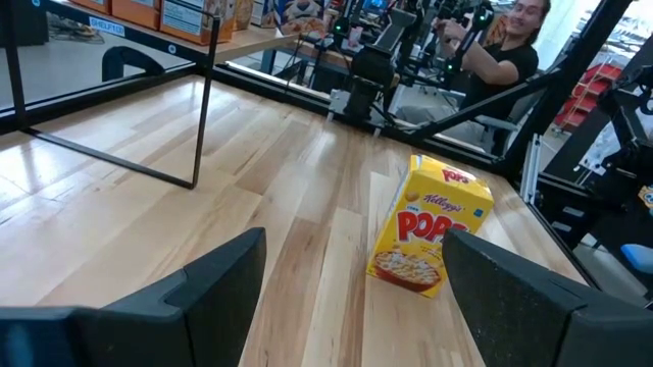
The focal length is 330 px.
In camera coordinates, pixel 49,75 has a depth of 96 in.
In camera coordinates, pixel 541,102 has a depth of 26 in.
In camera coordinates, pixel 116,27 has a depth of 12 in.
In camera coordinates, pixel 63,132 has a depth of 15 in.
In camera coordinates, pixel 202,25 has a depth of 12 in.
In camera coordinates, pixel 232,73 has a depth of 29 in.
